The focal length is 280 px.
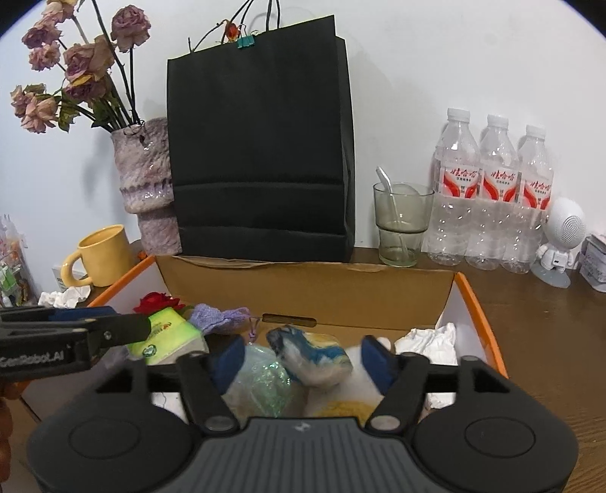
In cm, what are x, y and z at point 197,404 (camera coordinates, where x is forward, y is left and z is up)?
(6.2, 2.7, -3.3)

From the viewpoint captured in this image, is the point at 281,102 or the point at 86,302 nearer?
the point at 281,102

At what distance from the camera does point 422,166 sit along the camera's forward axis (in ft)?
1.23

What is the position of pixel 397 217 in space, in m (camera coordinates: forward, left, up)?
(0.348, -0.121, 0.073)

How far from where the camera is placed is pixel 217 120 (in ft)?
1.02

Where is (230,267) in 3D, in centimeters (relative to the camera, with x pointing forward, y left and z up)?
(27.9, 7.4, 0.6)

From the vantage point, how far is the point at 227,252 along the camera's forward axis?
39.5 cm

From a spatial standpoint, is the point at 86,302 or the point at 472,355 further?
the point at 86,302

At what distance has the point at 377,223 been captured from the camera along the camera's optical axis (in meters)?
0.38

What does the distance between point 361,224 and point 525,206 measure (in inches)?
10.30

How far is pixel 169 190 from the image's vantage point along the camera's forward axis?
402mm

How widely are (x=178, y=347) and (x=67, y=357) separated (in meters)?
0.08

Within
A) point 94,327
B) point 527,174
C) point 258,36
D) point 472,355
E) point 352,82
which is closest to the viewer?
point 94,327

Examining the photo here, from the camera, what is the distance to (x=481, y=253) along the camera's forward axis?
0.37 meters

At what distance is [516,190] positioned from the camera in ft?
0.97

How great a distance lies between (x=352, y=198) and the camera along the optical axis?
35.8cm

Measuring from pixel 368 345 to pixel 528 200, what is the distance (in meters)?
0.36

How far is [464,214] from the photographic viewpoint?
33.7 cm

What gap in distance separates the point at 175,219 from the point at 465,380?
476 mm

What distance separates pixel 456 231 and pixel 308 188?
218 millimetres

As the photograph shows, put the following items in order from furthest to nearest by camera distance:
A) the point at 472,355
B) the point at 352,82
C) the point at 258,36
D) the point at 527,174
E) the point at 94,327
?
the point at 352,82, the point at 527,174, the point at 258,36, the point at 472,355, the point at 94,327

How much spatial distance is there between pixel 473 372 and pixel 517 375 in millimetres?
201

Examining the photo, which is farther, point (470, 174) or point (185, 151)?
point (185, 151)
